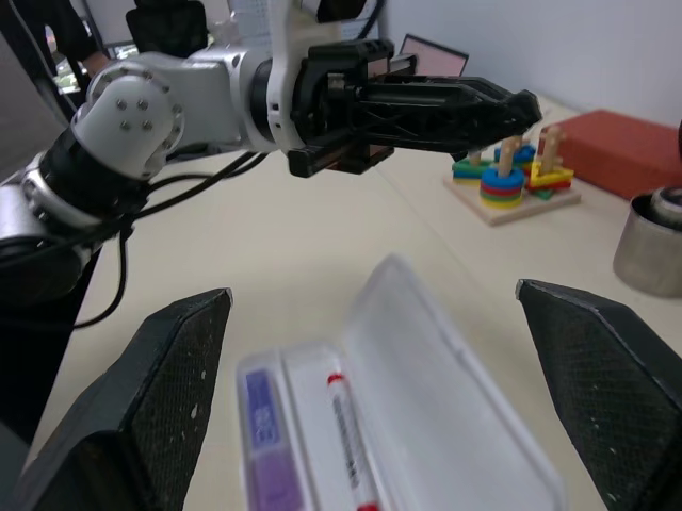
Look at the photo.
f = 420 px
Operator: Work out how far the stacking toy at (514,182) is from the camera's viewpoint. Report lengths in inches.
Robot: 18.9 inches.
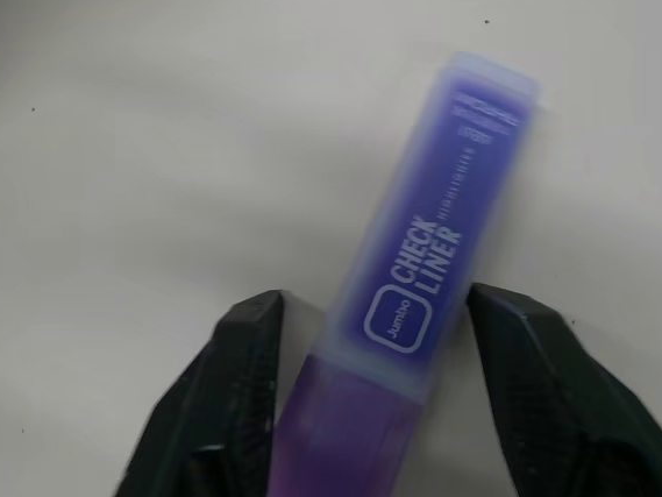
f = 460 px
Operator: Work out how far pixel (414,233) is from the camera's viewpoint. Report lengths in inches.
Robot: 3.7 inches.
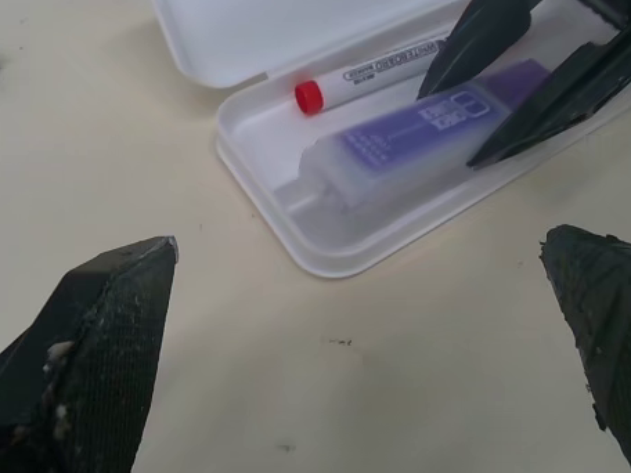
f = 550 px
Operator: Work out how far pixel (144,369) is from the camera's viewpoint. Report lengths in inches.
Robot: 3.4 inches.
